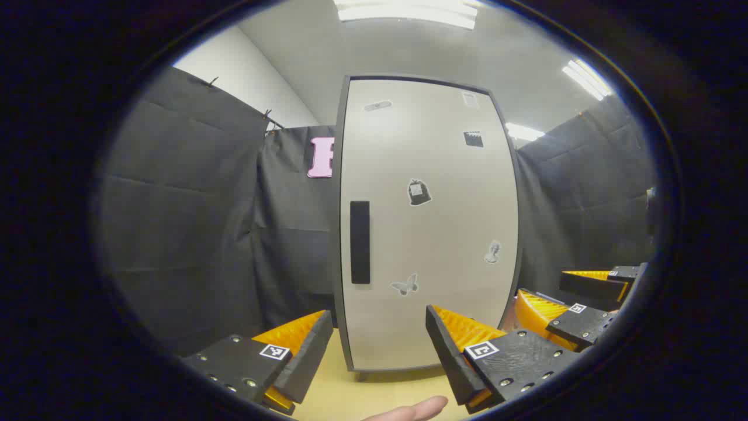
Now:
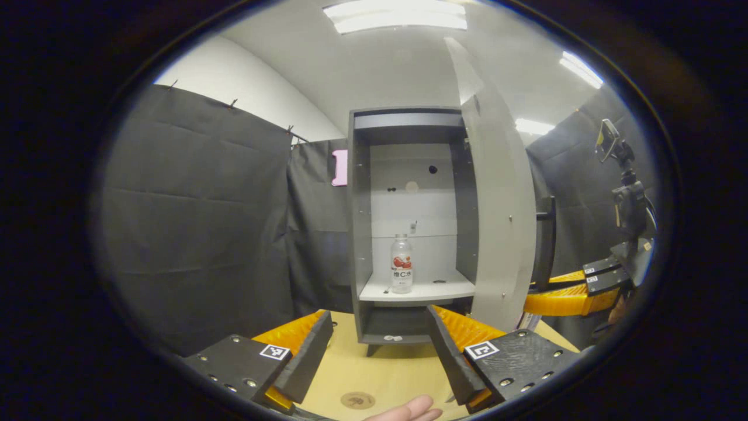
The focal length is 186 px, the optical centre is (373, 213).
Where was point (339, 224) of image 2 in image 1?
[315, 222]
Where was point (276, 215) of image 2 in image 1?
[241, 209]
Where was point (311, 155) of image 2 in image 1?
[286, 143]
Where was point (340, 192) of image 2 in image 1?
[317, 185]
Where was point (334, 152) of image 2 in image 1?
[313, 139]
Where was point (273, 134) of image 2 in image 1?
[248, 117]
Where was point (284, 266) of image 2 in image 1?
[249, 270]
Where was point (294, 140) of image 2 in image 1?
[270, 126]
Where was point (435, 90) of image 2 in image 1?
hidden
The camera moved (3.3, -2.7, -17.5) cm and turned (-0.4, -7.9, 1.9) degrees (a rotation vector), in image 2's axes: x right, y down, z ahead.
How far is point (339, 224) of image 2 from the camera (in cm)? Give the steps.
Match in image 1: (315, 222)
Lens distortion: small
With the camera's turn undone = (315, 222) rotated by (0.4, 7.9, -1.9) degrees = (342, 222)
Shift in x = 342 − 339 = 3 px, too small to triangulate
Depth ≈ 125.6 cm
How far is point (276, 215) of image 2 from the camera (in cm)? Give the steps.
Match in image 1: (241, 209)
Lens distortion: too large to triangulate
Depth ≈ 120.7 cm
